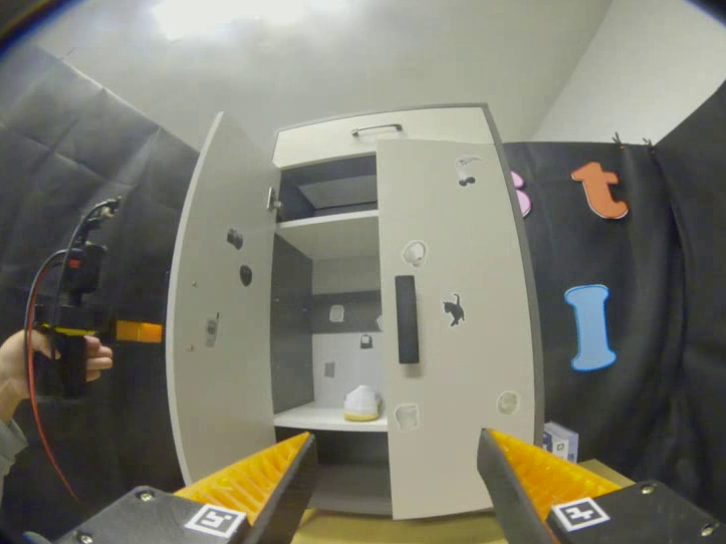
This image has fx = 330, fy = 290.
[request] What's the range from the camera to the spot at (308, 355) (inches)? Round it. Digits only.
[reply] 33
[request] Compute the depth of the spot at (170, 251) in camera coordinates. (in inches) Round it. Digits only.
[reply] 37
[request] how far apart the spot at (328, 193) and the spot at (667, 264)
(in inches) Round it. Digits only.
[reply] 46
